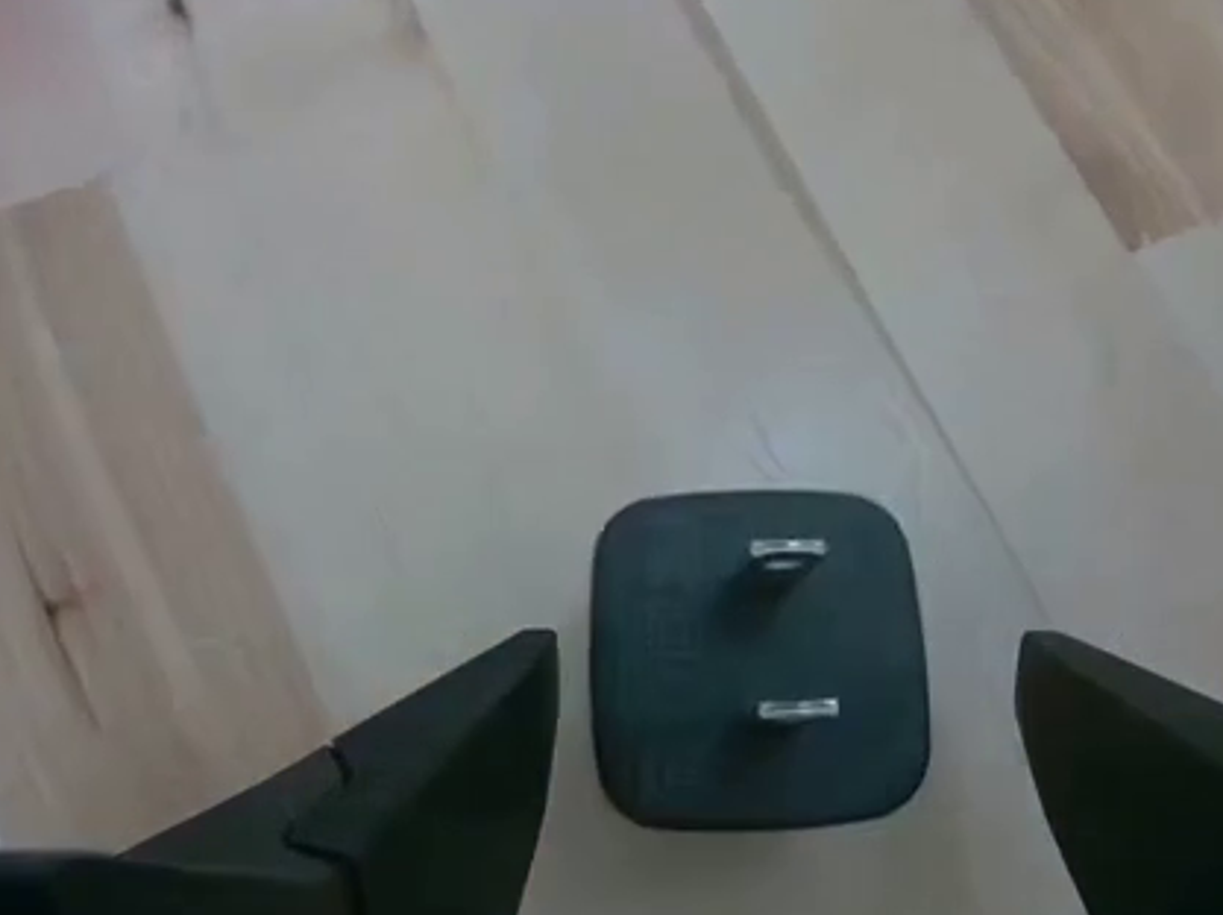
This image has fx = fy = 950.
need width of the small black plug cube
0.032m
